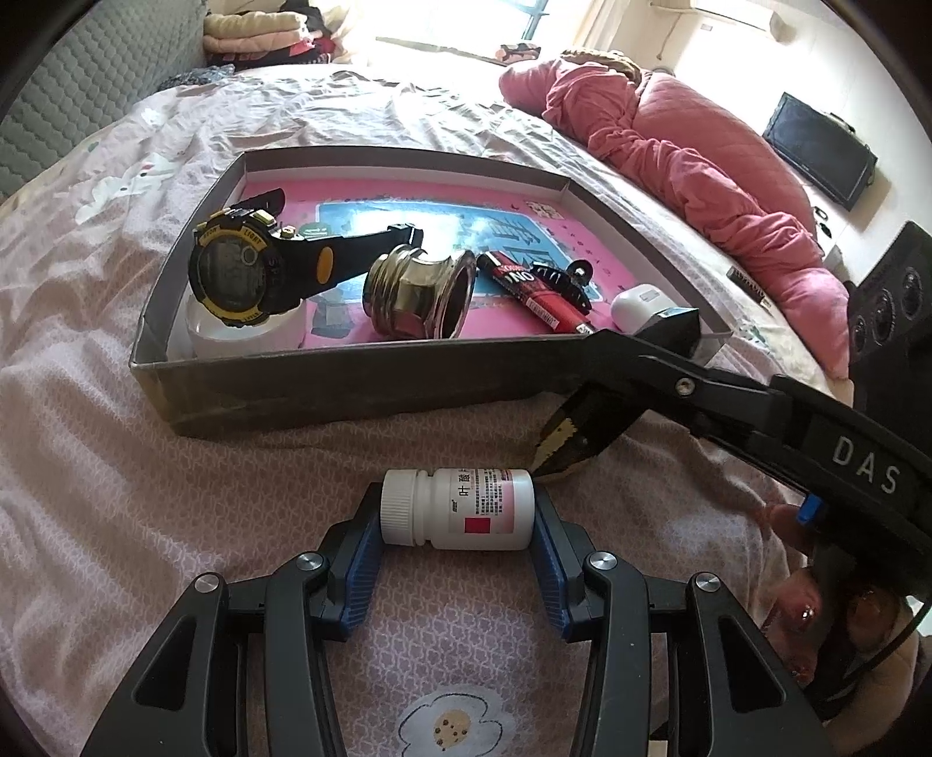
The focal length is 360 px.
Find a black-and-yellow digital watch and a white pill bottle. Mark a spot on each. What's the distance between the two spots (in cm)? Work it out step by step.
Black-and-yellow digital watch: at (254, 269), depth ≈ 9.9 cm
White pill bottle: at (454, 508), depth ≈ 10.1 cm
Gap across the image ≈ 9.9 cm
Depth gap = 10.1 - 9.9 = 0.2 cm
Straight-line distance = sqrt(gap across the image^2 + depth gap^2) = sqrt(9.9^2 + 0.2^2) = 9.9 cm
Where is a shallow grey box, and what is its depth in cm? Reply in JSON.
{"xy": [299, 387], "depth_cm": 10.1}
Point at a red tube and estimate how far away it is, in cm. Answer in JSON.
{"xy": [522, 285], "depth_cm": 17.5}
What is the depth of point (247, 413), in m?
0.10
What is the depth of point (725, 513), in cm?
14.6
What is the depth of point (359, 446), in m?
0.12
